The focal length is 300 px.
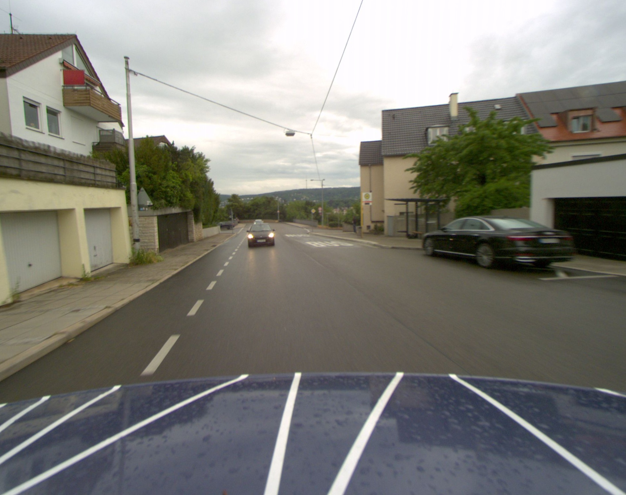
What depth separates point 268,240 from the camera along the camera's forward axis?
60.6 feet

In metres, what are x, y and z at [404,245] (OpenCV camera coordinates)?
(4.63, -0.16, 15.74)

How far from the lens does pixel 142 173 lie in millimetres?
13830

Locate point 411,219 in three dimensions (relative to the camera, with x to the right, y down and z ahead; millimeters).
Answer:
(6614, -1985, 20687)

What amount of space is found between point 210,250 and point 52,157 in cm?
1059

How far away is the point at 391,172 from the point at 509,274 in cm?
1783

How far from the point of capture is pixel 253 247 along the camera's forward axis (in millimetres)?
19244

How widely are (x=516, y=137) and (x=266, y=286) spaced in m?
16.0

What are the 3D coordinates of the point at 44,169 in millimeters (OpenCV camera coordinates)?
(-7050, -2051, 7426)

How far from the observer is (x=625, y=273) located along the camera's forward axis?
26.3 feet

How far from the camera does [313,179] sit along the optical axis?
51.6 metres

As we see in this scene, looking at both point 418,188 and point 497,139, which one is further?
point 418,188

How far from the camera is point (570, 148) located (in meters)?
22.1

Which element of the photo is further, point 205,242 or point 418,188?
point 205,242

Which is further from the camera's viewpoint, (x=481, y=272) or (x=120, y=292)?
(x=481, y=272)

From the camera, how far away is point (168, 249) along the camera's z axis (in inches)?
726

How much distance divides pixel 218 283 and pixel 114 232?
6099 millimetres

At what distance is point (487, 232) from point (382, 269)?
10.4ft

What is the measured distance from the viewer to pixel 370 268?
31.5 ft

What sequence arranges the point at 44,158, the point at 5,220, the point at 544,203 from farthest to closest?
the point at 544,203 → the point at 44,158 → the point at 5,220

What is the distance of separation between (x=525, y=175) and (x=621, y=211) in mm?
8215

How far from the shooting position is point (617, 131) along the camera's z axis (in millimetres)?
21420

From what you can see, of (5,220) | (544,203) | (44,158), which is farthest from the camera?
(544,203)
